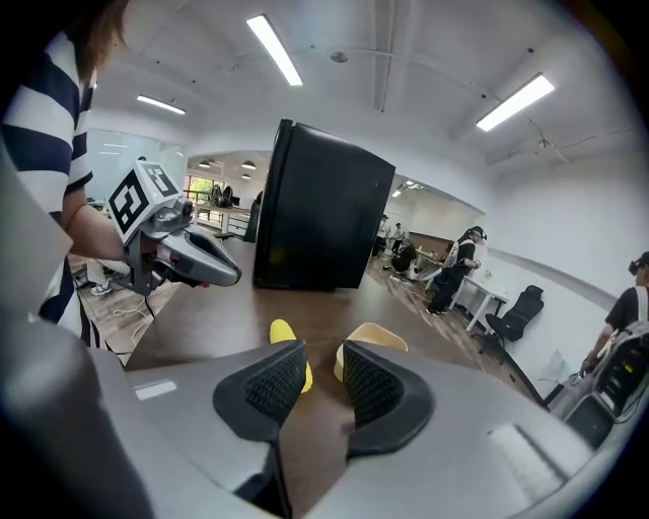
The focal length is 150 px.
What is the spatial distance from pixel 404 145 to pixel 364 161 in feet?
10.19

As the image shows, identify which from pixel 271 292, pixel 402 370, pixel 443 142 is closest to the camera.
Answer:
pixel 402 370

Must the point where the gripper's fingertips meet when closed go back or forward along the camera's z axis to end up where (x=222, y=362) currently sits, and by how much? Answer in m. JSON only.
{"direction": "back", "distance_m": 0.040}

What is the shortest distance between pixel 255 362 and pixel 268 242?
1.265ft

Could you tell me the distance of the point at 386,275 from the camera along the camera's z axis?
13.323 feet

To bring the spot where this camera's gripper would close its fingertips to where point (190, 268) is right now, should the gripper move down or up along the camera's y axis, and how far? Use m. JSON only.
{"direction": "up", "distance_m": 0.046}

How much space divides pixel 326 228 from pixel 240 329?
0.35 metres

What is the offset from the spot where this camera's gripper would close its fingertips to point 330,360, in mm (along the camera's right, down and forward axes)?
(18, 149, 175)

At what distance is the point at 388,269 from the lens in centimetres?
464.2

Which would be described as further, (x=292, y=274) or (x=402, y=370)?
(x=292, y=274)

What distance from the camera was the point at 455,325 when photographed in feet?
6.97

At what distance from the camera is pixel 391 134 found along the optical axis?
7.669 ft

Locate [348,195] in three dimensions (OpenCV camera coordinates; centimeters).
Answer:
(7.2, -20.2, 44.3)

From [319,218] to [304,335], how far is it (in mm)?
318

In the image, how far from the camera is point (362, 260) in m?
0.55

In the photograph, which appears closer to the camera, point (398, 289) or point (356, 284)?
point (356, 284)

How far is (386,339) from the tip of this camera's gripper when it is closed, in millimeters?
322

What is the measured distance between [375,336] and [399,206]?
553.0 centimetres

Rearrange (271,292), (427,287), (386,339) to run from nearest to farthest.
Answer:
1. (386,339)
2. (271,292)
3. (427,287)

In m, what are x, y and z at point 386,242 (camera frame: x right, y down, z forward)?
(2.202, -0.660, 5.181)

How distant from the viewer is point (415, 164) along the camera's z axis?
2.45 meters

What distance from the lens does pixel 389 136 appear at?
92.88 inches

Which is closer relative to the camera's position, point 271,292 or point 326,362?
point 326,362

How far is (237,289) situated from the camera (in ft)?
1.40

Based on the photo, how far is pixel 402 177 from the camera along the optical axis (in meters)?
2.68

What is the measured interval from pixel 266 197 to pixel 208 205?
2.94 meters

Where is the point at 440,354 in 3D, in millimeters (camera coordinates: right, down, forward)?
(336, 269, 341)
